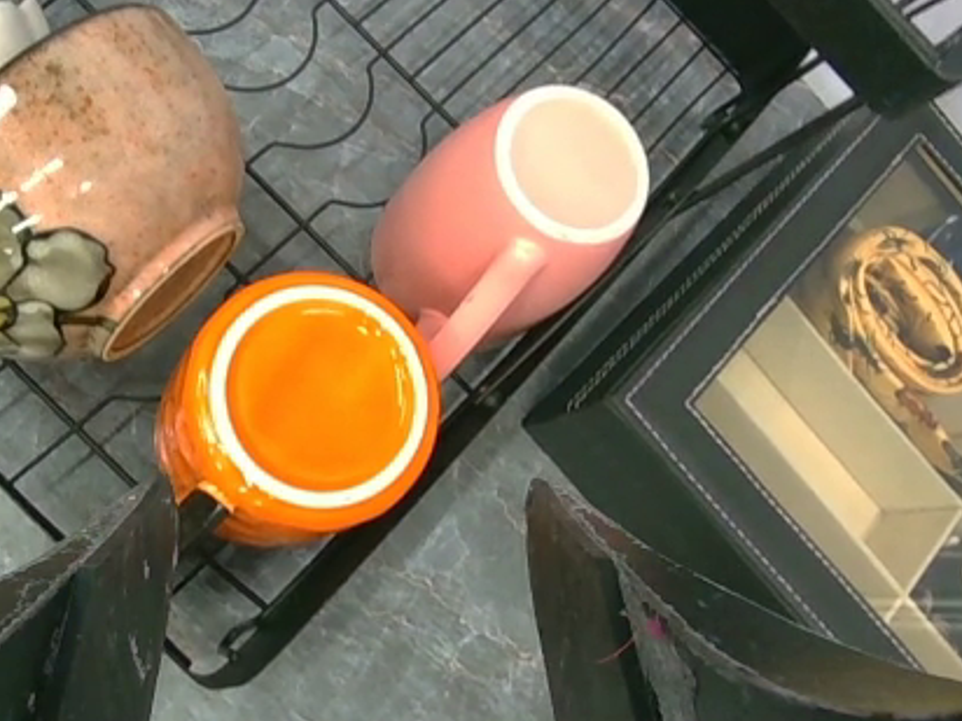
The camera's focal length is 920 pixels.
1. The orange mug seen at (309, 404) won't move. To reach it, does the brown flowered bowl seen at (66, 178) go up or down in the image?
down
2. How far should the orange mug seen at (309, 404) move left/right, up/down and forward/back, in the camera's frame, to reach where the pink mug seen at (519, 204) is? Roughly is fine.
7 cm to the right; 7 cm up; 1 cm forward
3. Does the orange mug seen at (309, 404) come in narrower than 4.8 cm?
nope
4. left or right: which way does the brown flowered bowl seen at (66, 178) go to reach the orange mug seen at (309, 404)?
right
